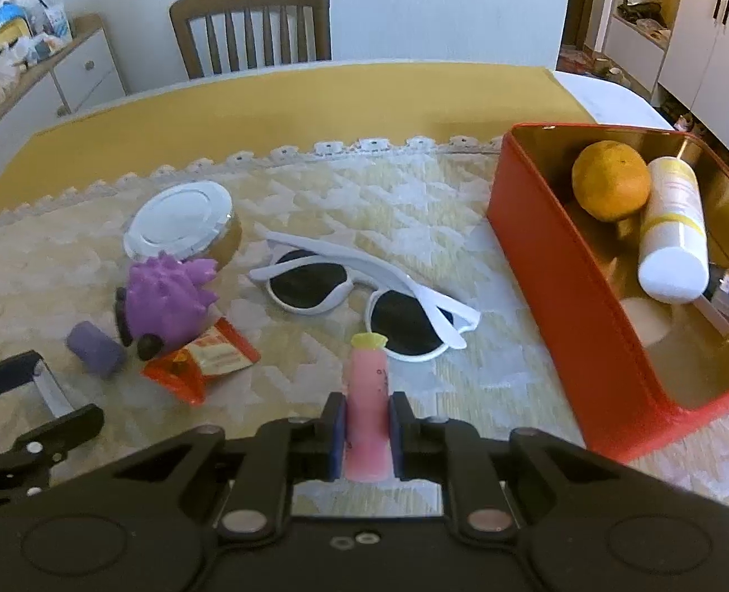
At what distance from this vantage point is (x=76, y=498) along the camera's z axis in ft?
0.172

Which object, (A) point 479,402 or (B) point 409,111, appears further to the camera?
(B) point 409,111

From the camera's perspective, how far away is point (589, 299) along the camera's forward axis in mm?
157

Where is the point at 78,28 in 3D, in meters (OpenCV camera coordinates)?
(-0.748, -0.704, 0.721)

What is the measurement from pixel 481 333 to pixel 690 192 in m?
0.168

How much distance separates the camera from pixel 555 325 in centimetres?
18.9

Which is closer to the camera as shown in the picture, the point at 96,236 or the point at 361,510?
the point at 361,510

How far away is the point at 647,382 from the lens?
0.123m

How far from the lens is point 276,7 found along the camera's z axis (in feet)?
2.657

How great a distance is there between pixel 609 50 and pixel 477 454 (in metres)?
3.107

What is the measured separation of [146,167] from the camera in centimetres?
31.4

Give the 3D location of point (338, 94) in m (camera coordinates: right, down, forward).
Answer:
(-0.025, -0.191, 0.361)

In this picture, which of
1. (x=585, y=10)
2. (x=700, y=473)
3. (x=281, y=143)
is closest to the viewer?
(x=700, y=473)

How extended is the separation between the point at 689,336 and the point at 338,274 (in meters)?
0.219

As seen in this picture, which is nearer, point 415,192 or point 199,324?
point 199,324

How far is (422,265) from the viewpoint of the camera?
0.235 meters

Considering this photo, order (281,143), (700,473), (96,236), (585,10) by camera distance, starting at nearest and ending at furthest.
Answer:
1. (700,473)
2. (96,236)
3. (281,143)
4. (585,10)

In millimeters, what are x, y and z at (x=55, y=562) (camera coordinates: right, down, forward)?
(-43, 37, 36)

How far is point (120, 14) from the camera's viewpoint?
30.71 inches

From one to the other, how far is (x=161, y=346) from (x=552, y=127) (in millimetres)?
246

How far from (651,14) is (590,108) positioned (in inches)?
106.55

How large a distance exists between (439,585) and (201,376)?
16.1 centimetres

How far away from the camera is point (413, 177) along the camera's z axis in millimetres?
282
